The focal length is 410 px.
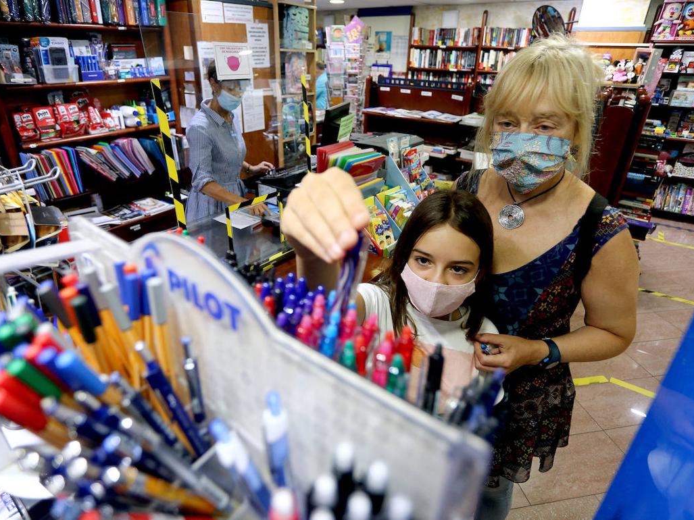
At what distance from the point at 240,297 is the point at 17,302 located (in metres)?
0.40

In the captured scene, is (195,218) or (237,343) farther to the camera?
(195,218)

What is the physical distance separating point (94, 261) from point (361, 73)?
7.35m

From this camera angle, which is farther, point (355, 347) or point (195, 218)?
point (195, 218)

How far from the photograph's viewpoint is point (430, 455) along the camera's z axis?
34 centimetres

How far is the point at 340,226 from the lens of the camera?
51 cm

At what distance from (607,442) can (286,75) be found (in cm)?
377

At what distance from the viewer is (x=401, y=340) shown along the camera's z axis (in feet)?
1.61

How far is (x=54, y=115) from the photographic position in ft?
10.3

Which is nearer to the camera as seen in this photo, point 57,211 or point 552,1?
point 57,211

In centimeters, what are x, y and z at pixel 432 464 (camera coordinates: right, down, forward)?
(7, 17, 34)

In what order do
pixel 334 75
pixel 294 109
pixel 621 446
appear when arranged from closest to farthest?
pixel 621 446
pixel 294 109
pixel 334 75

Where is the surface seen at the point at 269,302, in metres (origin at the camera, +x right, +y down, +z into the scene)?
(-0.10, 0.06, 0.53)

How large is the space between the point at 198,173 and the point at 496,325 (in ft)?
6.68

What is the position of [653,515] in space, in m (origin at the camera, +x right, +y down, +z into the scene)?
(0.73, 0.61, 1.01)

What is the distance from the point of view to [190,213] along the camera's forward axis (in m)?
2.86

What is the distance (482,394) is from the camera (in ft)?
1.37

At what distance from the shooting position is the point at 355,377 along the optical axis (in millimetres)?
373

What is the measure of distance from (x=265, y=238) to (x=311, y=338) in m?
1.82

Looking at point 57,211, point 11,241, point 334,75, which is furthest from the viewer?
point 334,75

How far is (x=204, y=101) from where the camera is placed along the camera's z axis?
2595 mm

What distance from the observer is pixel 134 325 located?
49cm

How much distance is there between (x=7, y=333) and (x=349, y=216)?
38cm
